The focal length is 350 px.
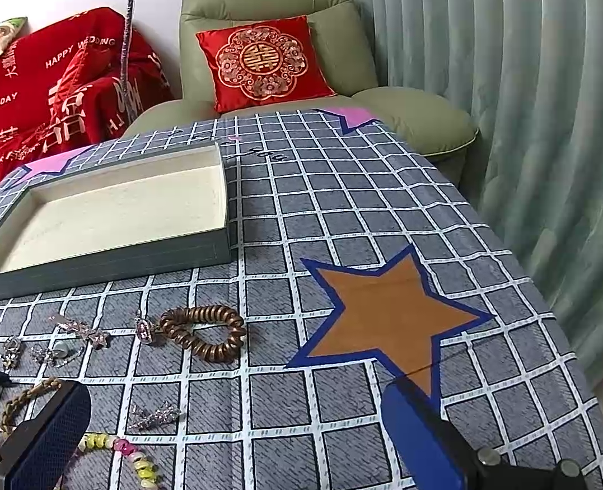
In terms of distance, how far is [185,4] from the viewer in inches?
44.23

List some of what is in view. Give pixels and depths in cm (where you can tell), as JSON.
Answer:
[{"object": "bead bracelet", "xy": [110, 486]}, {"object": "curtain", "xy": [524, 72]}, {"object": "red cushion", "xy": [266, 61], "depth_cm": 105.2}, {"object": "brown coil hair tie", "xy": [205, 332]}]

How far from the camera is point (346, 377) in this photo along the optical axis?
201mm

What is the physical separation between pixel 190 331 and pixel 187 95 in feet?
4.022

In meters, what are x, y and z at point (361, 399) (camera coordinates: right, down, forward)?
(0.039, 0.089, 0.188)

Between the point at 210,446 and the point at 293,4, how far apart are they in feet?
4.796

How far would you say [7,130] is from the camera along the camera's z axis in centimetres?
120.4

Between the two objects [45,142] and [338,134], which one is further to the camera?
[45,142]

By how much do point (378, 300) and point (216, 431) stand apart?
14.7 centimetres

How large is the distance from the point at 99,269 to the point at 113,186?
201 millimetres

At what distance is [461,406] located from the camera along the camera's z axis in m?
0.182

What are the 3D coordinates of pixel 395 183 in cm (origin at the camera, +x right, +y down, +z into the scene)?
(11.5, -7.5, 40.5)

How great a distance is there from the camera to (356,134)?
0.532 meters

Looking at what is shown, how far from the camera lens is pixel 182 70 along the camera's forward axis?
3.977 feet

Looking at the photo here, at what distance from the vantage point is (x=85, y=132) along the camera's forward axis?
2.891 ft

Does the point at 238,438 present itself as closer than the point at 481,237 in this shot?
Yes

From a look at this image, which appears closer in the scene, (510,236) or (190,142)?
(190,142)

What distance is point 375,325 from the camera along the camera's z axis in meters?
0.234
